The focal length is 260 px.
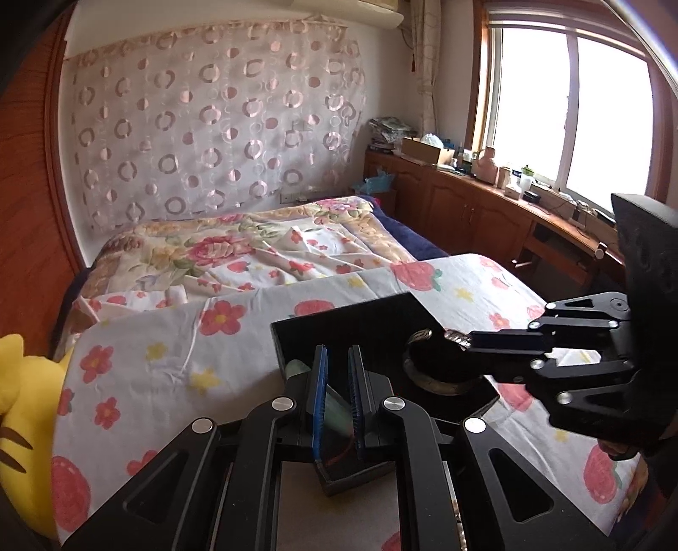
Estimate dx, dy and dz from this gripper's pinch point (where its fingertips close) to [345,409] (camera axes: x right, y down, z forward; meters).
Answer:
(0.004, 0.036, 0.011)

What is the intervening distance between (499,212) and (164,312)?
147.2cm

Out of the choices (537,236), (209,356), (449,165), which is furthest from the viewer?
(449,165)

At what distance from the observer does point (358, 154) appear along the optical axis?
201.0cm

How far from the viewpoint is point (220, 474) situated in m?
0.056

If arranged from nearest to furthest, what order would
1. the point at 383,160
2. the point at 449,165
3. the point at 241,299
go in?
1. the point at 241,299
2. the point at 449,165
3. the point at 383,160

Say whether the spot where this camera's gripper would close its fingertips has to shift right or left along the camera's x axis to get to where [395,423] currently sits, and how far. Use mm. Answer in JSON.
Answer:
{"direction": "right", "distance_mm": 18}

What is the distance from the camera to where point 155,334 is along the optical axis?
236mm

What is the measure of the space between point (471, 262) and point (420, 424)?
422 mm

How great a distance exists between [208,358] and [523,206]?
1437 mm

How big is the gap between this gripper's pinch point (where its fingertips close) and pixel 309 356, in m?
0.083

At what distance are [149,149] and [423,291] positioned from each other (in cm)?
191.6

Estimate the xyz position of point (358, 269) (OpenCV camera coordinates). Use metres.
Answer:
(0.063, -0.062, 0.838)

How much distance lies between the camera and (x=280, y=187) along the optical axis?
6.247 ft

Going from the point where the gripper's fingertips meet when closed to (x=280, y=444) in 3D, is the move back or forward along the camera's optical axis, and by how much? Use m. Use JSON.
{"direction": "back", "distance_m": 0.066}

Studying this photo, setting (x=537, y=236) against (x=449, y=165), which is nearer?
(x=537, y=236)

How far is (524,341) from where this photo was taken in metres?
0.126

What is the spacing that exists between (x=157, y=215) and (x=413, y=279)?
75.67 inches

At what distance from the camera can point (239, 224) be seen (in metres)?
1.118

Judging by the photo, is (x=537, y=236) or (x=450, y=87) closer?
(x=537, y=236)

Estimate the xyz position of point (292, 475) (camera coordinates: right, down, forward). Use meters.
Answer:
(-0.033, 0.133, 0.148)

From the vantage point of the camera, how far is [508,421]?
0.598 feet

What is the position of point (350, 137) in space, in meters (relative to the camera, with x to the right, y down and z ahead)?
(0.094, -1.230, 1.880)

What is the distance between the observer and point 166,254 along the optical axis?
84.1cm

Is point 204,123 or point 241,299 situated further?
point 204,123

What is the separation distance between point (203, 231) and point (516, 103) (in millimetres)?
2168

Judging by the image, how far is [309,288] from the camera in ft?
1.068
